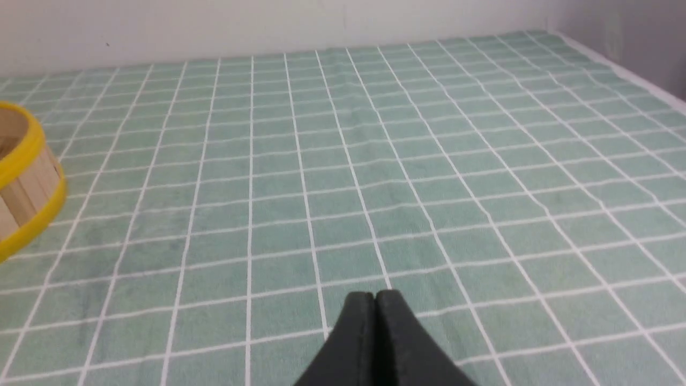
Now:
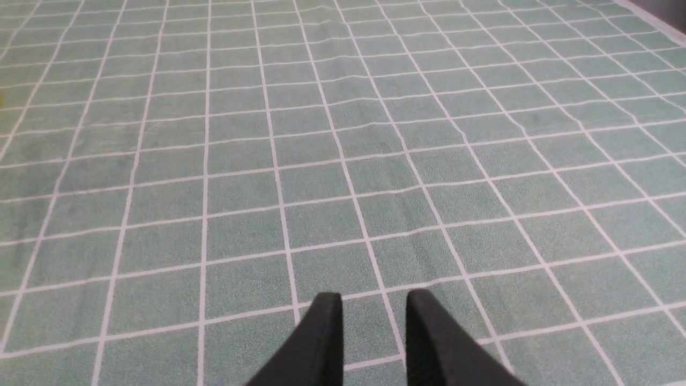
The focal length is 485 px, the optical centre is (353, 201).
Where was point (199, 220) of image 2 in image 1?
[244, 299]
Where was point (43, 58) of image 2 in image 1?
[103, 148]
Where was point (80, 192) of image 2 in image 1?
[137, 273]
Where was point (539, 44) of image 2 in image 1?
[559, 125]
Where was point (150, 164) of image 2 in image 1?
[200, 247]
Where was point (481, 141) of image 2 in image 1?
[506, 221]
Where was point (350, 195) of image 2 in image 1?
[383, 274]
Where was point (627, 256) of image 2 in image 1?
[653, 336]
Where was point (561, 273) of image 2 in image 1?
[589, 353]
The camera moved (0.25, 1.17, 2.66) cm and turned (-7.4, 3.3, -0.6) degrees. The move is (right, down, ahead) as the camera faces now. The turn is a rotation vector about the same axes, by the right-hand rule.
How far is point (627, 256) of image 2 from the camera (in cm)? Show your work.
In image 1: (653, 336)
Lens distortion: small
Corrected for the turn = (653, 336) rotated by (7.4, -3.3, 0.6) degrees = (607, 270)
Shift in x = 607 − 627 = -20 px
Pixels from centre = 607 − 353 = 254 px
Depth = (focal length × move right − pixels from centre × move ahead) ÷ shift = (485 × 0.25 − 254 × 2.66) ÷ (-20) = (121.25 − 675.64) ÷ (-20) = -554.39 ÷ (-20) = 27.7 cm
